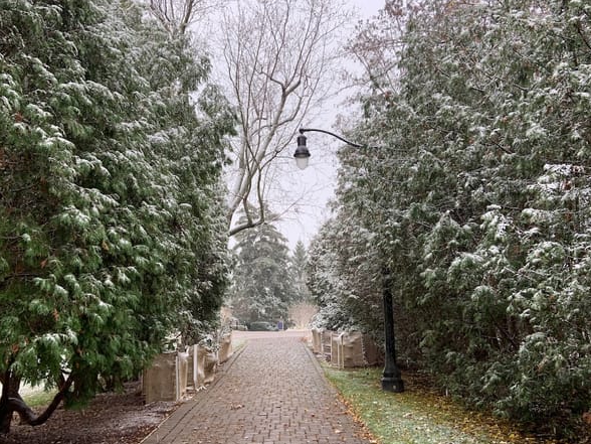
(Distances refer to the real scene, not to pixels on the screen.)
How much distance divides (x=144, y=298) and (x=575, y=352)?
498 cm

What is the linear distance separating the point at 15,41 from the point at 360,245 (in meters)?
7.61

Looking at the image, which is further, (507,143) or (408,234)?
(408,234)

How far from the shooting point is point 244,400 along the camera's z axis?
995cm

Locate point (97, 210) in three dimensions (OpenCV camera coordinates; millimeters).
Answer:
(-1968, -110, 4856)

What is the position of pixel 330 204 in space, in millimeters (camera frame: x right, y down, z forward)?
(1026, -508, 14703)

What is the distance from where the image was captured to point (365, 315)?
13312 millimetres

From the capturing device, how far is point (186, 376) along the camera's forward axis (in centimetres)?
1075

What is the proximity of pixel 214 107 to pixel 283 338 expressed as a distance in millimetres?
22050

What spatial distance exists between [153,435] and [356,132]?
6.80 metres

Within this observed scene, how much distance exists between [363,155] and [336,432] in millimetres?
4969

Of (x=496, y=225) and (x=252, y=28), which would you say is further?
(x=252, y=28)

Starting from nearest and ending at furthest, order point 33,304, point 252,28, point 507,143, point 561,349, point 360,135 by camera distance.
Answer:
point 33,304 → point 561,349 → point 507,143 → point 360,135 → point 252,28

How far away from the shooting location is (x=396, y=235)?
8424 millimetres

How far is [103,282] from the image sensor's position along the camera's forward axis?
16.4ft

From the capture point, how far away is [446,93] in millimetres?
8208

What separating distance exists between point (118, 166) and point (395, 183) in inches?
192

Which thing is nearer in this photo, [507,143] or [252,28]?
[507,143]

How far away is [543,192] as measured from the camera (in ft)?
17.3

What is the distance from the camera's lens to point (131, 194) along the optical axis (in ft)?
19.6

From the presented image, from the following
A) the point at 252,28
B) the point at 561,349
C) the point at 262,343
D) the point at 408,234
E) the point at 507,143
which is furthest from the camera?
the point at 262,343

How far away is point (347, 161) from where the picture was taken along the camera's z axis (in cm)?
1096

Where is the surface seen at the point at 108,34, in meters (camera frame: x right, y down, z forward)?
(-2.26, -2.25, 5.88)
